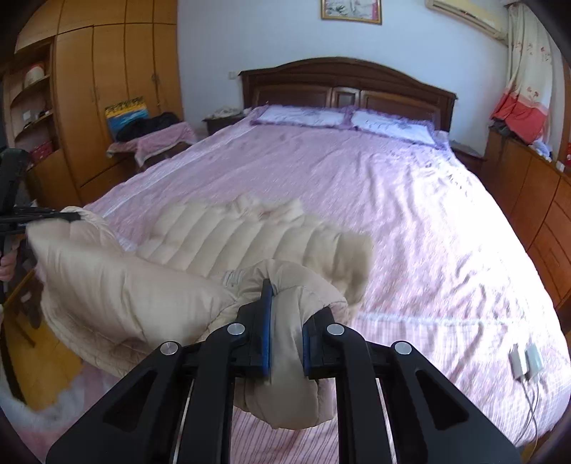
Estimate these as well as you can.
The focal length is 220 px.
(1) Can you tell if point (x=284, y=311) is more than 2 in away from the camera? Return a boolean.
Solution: true
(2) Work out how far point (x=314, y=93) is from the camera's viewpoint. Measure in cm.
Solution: approx. 171.2 cm
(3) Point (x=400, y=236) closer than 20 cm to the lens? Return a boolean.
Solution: false
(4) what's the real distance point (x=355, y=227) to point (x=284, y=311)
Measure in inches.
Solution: approx. 16.9 in
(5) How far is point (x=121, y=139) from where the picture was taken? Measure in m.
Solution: approx. 1.397 m
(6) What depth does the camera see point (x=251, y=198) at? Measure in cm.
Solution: approx. 55.9 cm
